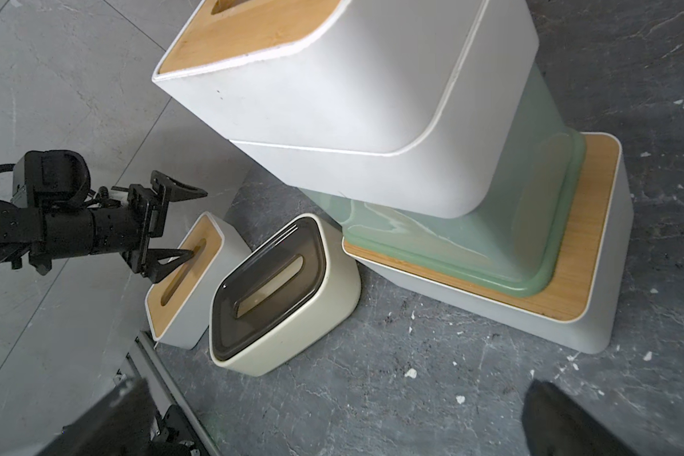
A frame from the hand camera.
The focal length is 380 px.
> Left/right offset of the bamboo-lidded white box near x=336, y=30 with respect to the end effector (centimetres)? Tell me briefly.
Looks like 0.3 centimetres to the left.
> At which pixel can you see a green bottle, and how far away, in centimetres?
I don't see a green bottle.
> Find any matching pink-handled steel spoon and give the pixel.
I don't see any matching pink-handled steel spoon in this image.
